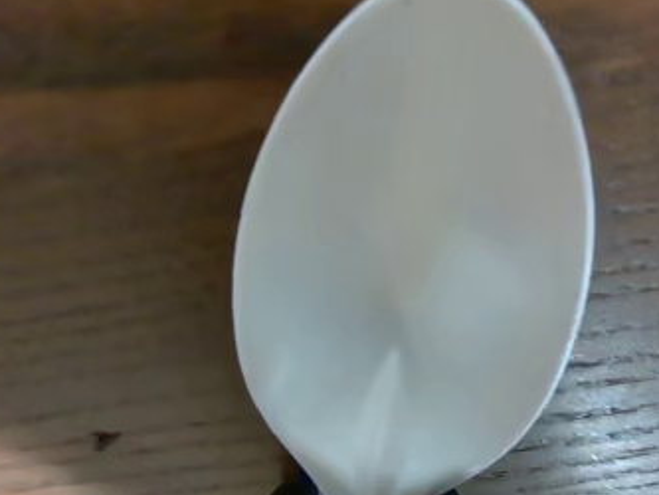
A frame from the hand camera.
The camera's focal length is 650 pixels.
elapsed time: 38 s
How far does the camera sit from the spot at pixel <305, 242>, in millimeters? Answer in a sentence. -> The distance between the lens and the spot at pixel <305, 242> is 79 mm.
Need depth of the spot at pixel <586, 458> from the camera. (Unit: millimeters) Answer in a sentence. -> In this image, the depth of the spot at pixel <586, 458> is roughly 89 mm.
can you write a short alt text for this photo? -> close-up of a white plastic spoon on a brown wood-grain surface.
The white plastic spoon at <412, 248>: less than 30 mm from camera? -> no
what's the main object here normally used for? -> scooping and eating food
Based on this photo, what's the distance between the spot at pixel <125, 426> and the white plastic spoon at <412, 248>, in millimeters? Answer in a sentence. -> Taking depth into account, the spot at pixel <125, 426> and the white plastic spoon at <412, 248> are 48 mm apart.
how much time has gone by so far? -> 38 seconds have gone by.
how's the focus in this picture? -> it's rather soft and a bit blurry overall.
